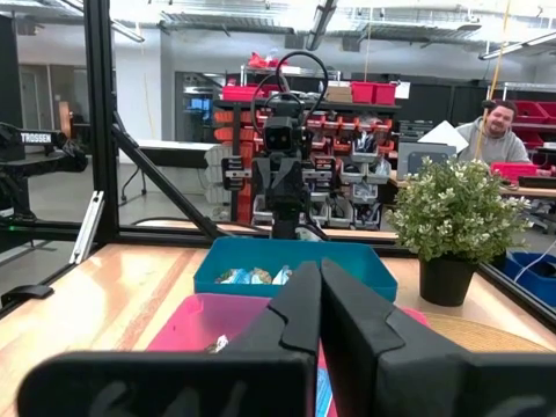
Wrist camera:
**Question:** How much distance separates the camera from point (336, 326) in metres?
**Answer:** 0.08 metres.

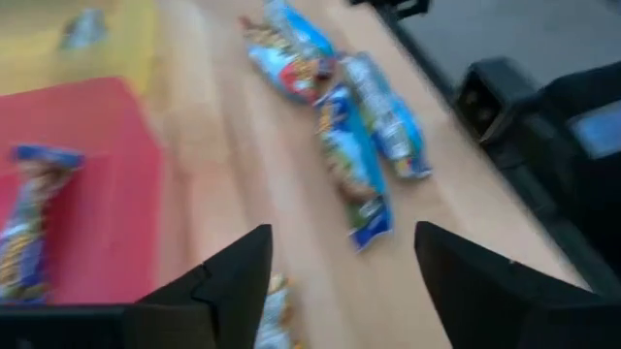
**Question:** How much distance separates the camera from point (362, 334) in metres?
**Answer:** 0.18 metres.

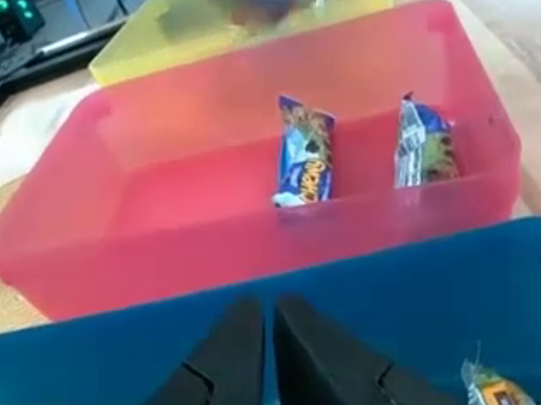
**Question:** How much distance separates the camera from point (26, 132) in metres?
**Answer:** 0.62 metres.

